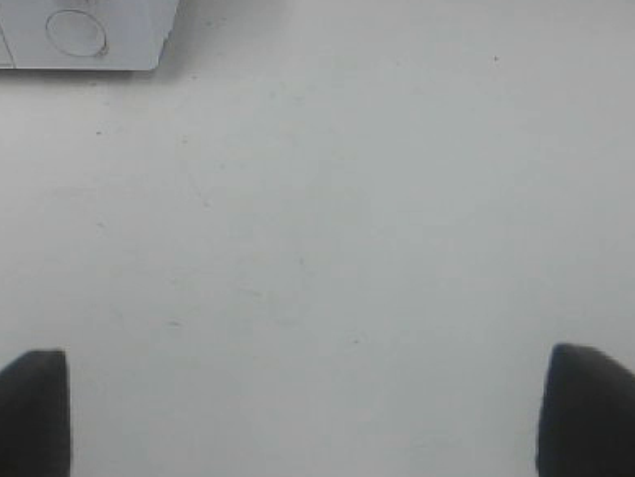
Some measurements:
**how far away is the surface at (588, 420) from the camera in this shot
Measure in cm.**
10.6 centimetres

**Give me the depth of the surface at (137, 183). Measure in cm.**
47.9 centimetres

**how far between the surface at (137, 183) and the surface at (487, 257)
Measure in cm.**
20.6 centimetres

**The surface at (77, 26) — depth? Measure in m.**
0.493 metres

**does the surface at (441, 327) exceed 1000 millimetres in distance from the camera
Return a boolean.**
False

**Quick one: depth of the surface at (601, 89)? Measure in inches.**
20.7 inches

